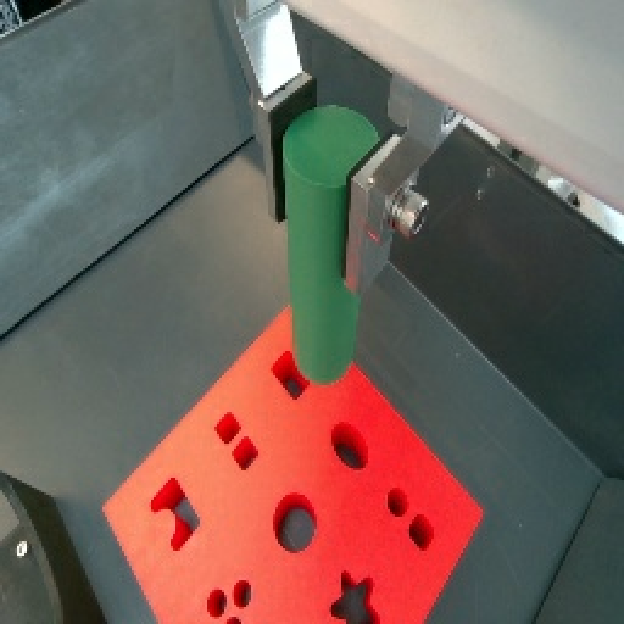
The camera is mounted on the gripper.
What distance separates the point at (x=527, y=103) from the camera, in cm? 6.3 cm
What distance separates the point at (x=262, y=396) from the camera, in cm? 35.9 cm
What distance separates the red block at (x=305, y=427) from the camera, in cm? 34.7 cm
What distance separates the peg at (x=320, y=293) from the camera, in cm? 14.8 cm
What distance separates the point at (x=106, y=496) from the camera, in cm? 37.1 cm
